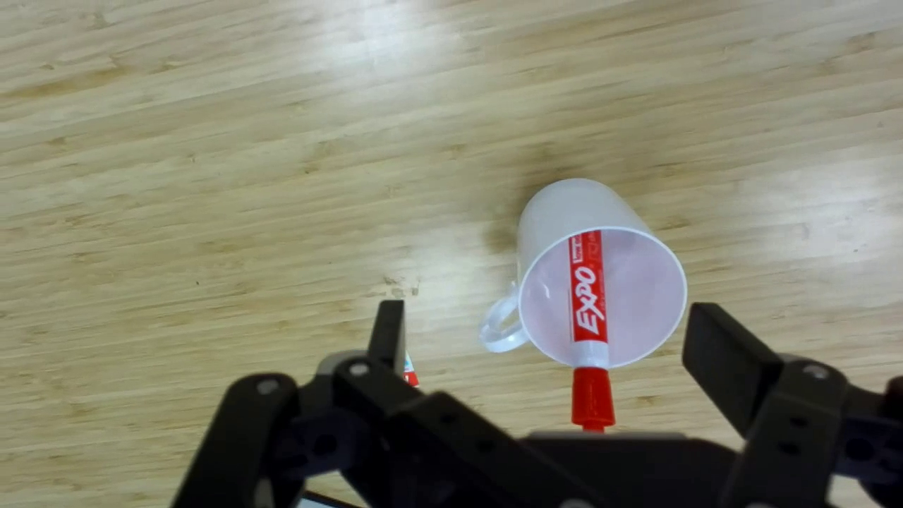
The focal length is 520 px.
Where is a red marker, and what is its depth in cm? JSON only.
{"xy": [590, 404], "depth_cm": 22.5}
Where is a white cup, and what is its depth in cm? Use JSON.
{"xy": [575, 207], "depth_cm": 24.7}
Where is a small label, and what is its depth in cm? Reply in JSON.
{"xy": [588, 283], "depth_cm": 24.2}
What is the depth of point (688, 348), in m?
0.159
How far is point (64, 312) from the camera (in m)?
0.364
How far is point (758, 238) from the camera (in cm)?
29.9
